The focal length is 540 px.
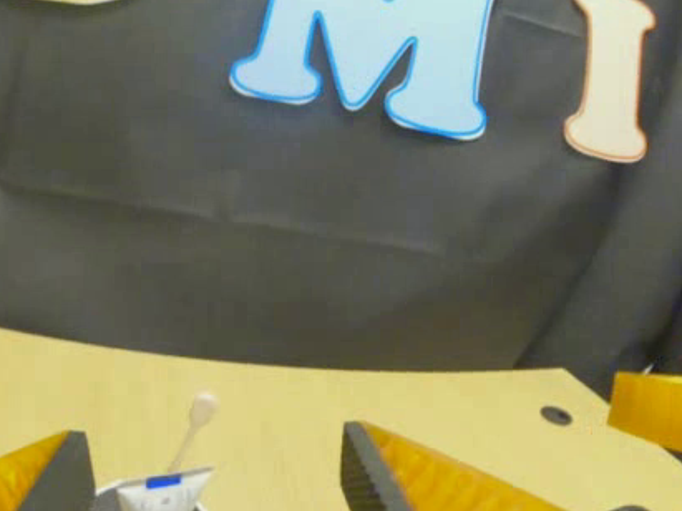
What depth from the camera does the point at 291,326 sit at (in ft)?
2.81

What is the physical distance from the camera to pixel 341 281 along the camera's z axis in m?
0.84

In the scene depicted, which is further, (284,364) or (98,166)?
(284,364)

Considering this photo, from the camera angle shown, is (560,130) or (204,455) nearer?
(204,455)

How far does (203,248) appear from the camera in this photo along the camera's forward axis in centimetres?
75.9

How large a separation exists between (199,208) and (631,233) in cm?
84.1

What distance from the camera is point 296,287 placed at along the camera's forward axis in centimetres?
82.8

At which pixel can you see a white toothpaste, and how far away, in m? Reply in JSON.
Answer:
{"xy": [161, 508], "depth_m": 0.245}

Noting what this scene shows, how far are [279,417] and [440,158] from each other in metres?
0.49

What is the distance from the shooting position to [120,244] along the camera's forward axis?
720mm

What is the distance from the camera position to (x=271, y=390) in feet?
2.11

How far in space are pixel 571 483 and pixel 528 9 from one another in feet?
2.56

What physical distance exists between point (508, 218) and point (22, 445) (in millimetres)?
800

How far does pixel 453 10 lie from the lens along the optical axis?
2.354 ft

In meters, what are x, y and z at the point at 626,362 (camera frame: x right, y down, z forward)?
(0.704, 0.305, 1.138)

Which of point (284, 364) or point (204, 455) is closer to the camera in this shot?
point (204, 455)

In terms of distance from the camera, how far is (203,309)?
2.621 feet

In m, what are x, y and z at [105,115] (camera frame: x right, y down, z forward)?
(-0.315, -0.214, 0.642)

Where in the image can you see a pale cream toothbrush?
(198, 418)
